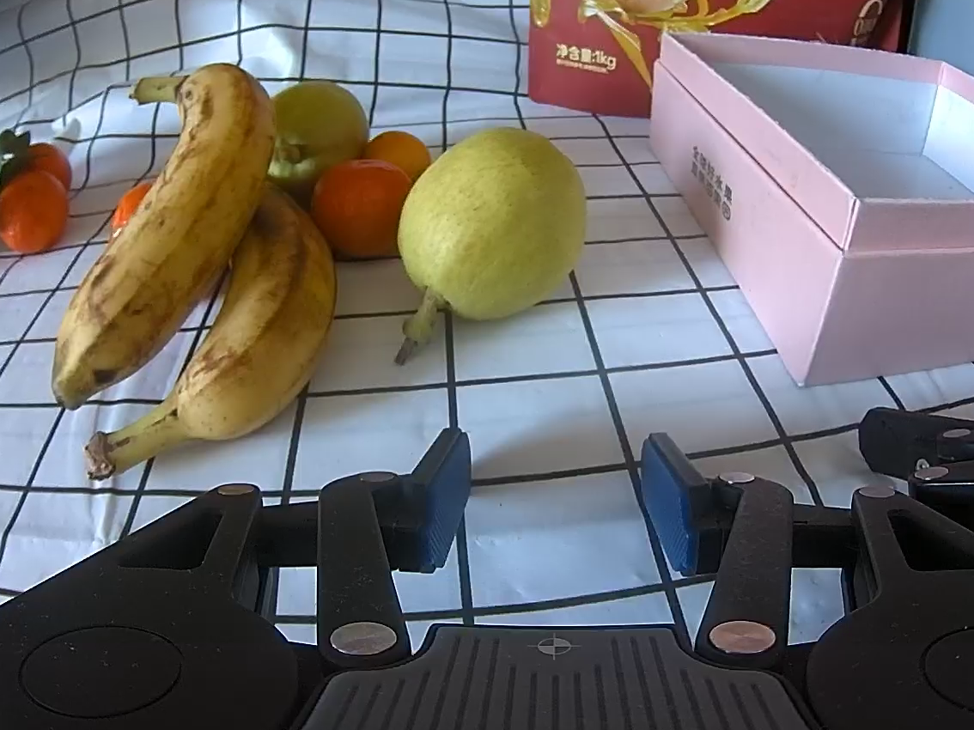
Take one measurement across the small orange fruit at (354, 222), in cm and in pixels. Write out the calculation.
Physical size ≈ 3.9 cm
Edge pixels: (347, 257), (368, 159)
Apparent size = √((368 − 347)² + (257 − 159)²) = 100 px
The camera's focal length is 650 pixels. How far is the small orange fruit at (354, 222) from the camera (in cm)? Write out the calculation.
Distance = focal length × physical size ÷ apparent size = 650 × 3.9 ÷ 100 = 25.4 cm
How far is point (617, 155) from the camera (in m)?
0.34
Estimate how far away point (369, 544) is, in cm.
7.9
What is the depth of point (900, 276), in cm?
17.4
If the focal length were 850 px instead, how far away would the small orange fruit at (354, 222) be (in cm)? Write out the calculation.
Distance = focal length × physical size ÷ apparent size = 850 × 3.9 ÷ 100 = 33.1 cm
